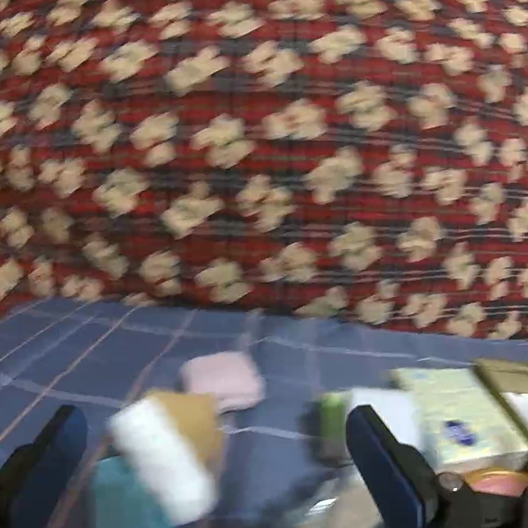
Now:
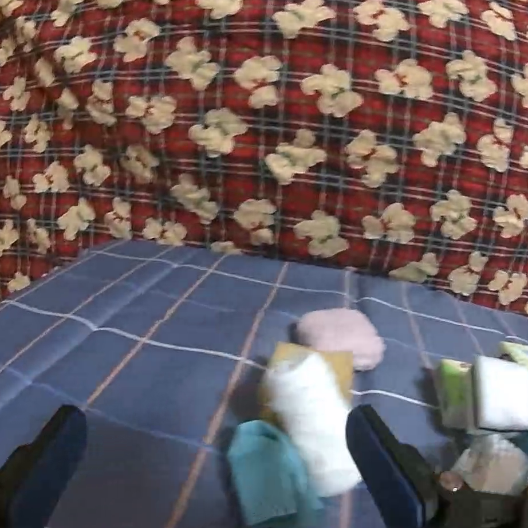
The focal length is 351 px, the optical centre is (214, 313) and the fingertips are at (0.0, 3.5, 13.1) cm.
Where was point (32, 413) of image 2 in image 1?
out of view
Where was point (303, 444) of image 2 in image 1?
[146, 477]
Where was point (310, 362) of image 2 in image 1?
[144, 407]
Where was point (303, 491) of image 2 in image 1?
[149, 517]
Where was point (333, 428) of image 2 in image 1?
[176, 463]
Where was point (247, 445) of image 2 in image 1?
[101, 478]
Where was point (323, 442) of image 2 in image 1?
[163, 476]
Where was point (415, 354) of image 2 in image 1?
[305, 388]
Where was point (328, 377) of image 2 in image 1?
[164, 419]
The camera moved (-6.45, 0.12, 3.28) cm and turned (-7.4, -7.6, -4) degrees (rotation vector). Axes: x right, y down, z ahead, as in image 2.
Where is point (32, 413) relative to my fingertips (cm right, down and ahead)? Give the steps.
Same point in image 1: out of view, so can't triangulate
Depth by eye: about 21.2 cm
Right of the camera: about -12.6 cm
Down from the camera: about 6.9 cm
Offset = (right, down, depth) - fingertips = (-12.6, 6.9, 21.2) - (0.0, 3.5, 13.1) = (-12.6, 3.4, 8.1) cm
Between the fingers? no
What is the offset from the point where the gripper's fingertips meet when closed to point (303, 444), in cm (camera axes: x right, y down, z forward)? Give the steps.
Same point in image 1: (146, 477)
Lens distortion: too large to triangulate
Depth by eye: about 16.6 cm
Right of the camera: about 4.5 cm
Down from the camera: about 6.7 cm
Offset = (right, down, depth) - fingertips = (4.5, 6.7, 16.6) - (0.0, 3.5, 13.1) = (4.5, 3.2, 3.5) cm
Between the fingers? no
